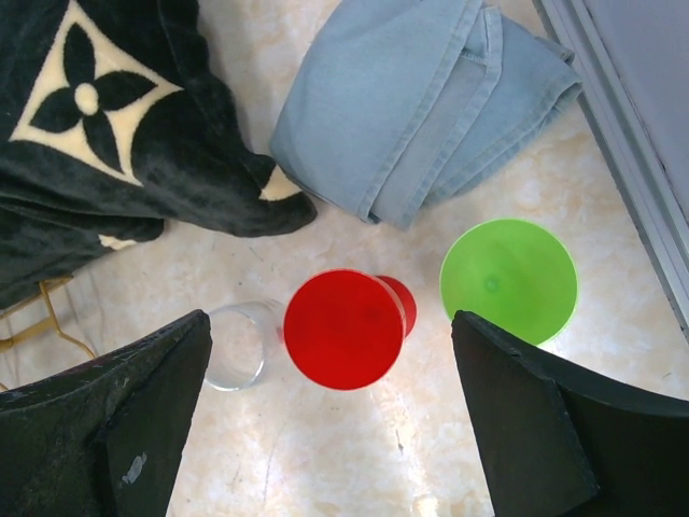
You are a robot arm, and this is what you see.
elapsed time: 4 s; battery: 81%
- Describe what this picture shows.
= A gripper points down at a clear glass, a red cup and a green cup on a pale marbled floor, with folded denim and a dark patterned blanket nearby.
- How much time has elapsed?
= 4 seconds have elapsed.
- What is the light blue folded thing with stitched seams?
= A folded piece of denim clothing
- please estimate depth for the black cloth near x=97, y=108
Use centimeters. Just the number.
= 34.3
